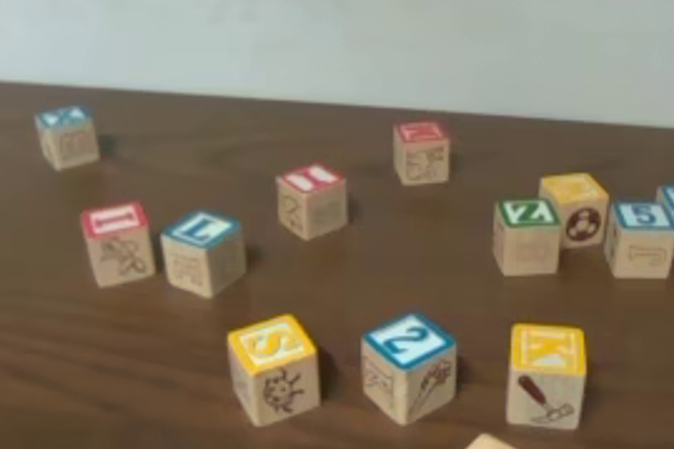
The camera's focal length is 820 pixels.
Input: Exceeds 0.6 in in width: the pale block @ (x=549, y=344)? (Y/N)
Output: Y
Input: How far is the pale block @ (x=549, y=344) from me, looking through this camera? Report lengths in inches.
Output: 13.2 in
